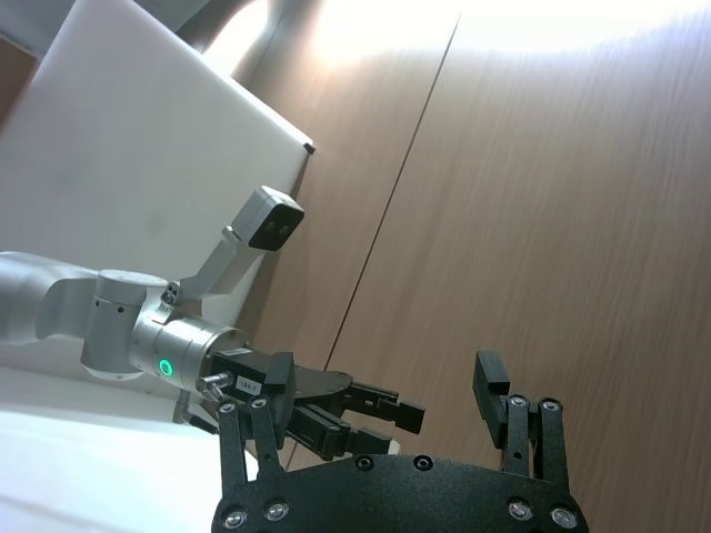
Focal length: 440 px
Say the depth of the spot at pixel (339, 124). I'd estimate 96.7 cm.
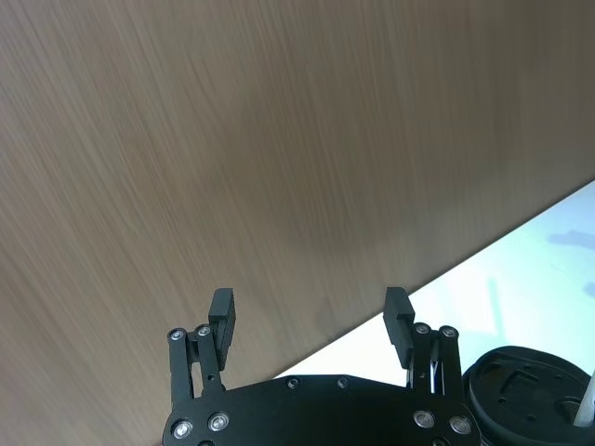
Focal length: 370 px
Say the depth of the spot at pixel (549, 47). I'd estimate 52.9 cm.
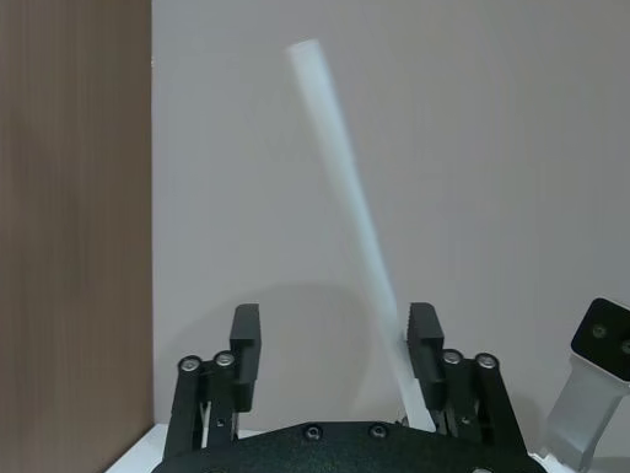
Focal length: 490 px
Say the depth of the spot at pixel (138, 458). I'd estimate 68.0 cm.
